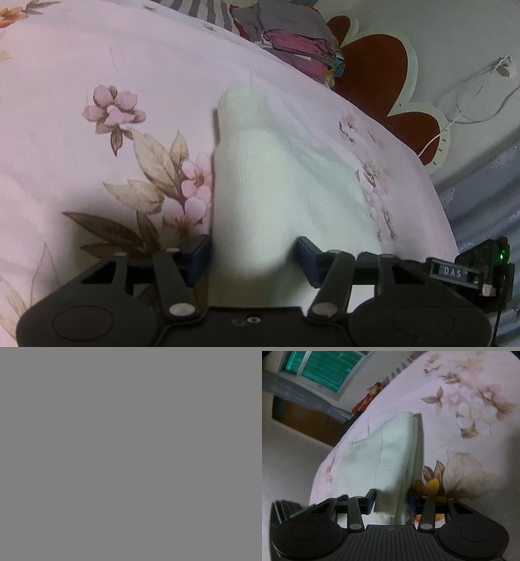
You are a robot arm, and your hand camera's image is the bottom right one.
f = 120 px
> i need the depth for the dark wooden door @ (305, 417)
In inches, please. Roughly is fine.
73 in
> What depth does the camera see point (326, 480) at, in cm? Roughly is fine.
54 cm
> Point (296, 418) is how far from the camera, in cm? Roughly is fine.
180 cm
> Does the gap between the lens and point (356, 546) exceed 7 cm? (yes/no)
no
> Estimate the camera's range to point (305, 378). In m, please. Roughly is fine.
1.25 m
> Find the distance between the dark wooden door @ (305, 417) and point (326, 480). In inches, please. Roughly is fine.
86 in
